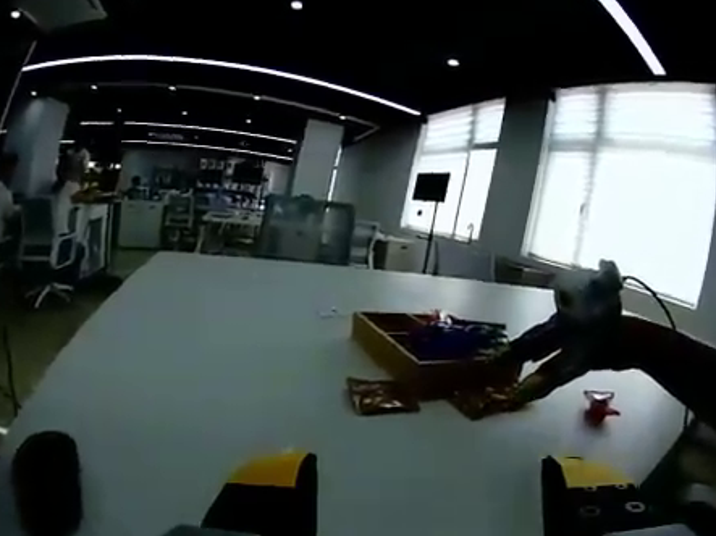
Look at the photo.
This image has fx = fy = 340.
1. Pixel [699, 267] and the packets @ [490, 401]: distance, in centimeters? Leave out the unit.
235.0
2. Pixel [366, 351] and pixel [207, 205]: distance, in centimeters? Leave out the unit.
531.3
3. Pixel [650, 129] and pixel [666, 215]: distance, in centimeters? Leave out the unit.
75.7
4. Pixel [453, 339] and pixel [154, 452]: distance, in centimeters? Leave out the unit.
36.7
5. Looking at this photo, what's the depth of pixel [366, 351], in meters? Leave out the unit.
0.508
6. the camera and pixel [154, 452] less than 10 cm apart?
No
